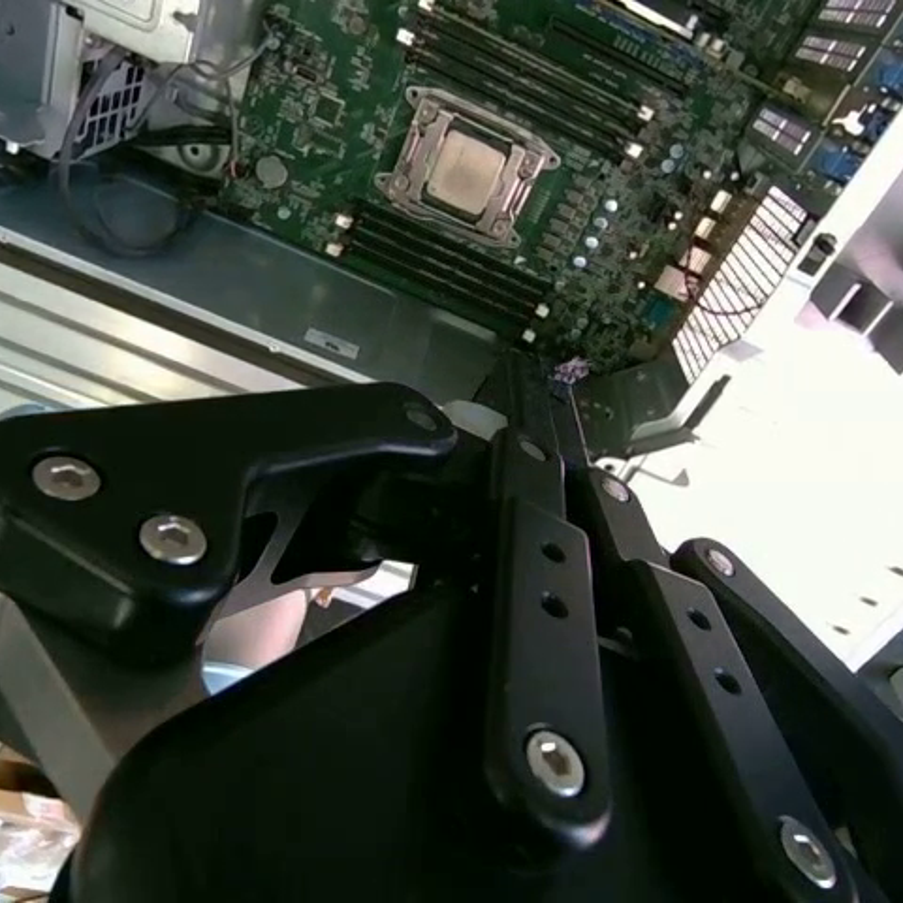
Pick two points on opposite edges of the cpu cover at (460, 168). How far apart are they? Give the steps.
Real span: about 8.3 cm
Endpoints: (405, 141), (524, 201)
Span in pixels = sqrt((524 - 405)^2 + (201 - 141)^2) = 133 px
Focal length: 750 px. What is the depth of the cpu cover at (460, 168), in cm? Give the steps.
Depth = focal length * real span / span in pixels = 750 * 8.3 / 133 = 46.8 cm
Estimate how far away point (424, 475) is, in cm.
11.0
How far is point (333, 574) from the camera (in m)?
0.110
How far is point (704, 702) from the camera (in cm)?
7.7
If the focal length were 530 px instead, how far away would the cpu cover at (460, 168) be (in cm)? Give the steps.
Depth = focal length * real span / span in pixels = 530 * 8.3 / 133 = 33.1 cm
